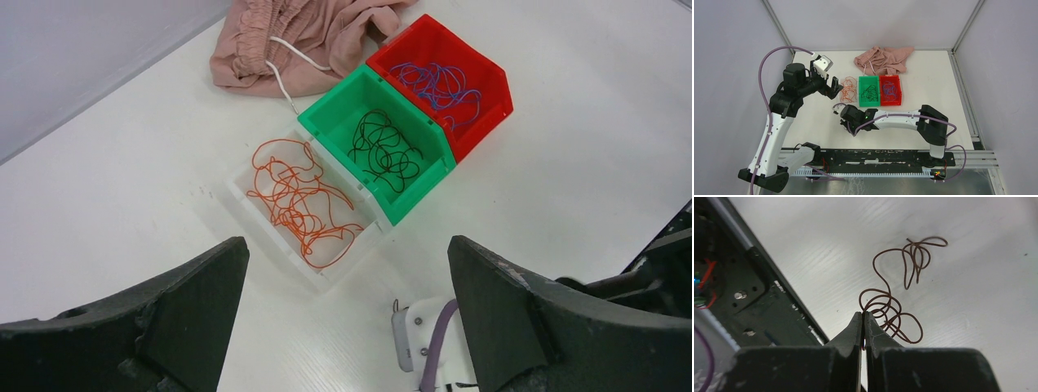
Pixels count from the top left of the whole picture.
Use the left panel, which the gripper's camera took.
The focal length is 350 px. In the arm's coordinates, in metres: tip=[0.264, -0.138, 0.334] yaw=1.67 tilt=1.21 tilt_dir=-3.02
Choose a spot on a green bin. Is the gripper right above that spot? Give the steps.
Green bin: pixel (424, 183)
Going straight down, the gripper lands at: (364, 292)
Gap right in the picture ≈ 0.080 m
Gap up in the picture ≈ 0.132 m
Picture right, in the arm's axes = (cos(yaw), sin(yaw)) = (cos(1.67), sin(1.67)) = (-0.099, 0.995)
Picture up, in the arm's axes = (-sin(yaw), cos(yaw)) = (-0.995, -0.099)
Move = gap right * picture right + gap up * picture up = 0.080 * (-0.099, 0.995) + 0.132 * (-0.995, -0.099) = (-0.139, 0.067) m
Target = tip + move = (0.264, -0.138) + (-0.139, 0.067) = (0.125, -0.071) m
Distance to move = sqrt((-0.139)^2 + 0.067^2) = 0.154 m
Lined up (within 0.02 m)? 0.154 >= 0.02, so no
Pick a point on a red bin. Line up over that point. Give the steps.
Red bin: pixel (482, 73)
Going straight down, the gripper lands at: (364, 292)
Gap right in the picture ≈ 0.167 m
Gap up in the picture ≈ 0.280 m
Picture right, in the arm's axes = (cos(yaw), sin(yaw)) = (cos(1.67), sin(1.67)) = (-0.099, 0.995)
Picture up, in the arm's axes = (-sin(yaw), cos(yaw)) = (-0.995, -0.099)
Move = gap right * picture right + gap up * picture up = 0.167 * (-0.099, 0.995) + 0.280 * (-0.995, -0.099) = (-0.295, 0.138) m
Target = tip + move = (0.264, -0.138) + (-0.295, 0.138) = (-0.031, 0.000) m
Distance to move = sqrt((-0.295)^2 + 0.138^2) = 0.326 m
Lined up before moving (within 0.02 m)? 0.326 >= 0.02, so no
